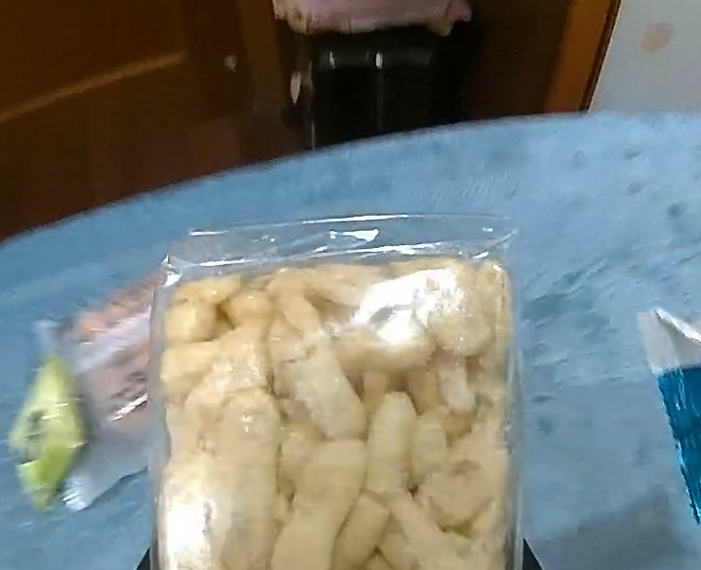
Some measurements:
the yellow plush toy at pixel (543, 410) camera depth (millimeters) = Not in this picture.
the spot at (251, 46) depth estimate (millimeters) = 1245
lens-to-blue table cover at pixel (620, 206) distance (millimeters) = 346
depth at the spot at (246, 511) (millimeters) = 83
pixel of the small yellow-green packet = (46, 429)
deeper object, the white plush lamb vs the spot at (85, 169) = Not in view.
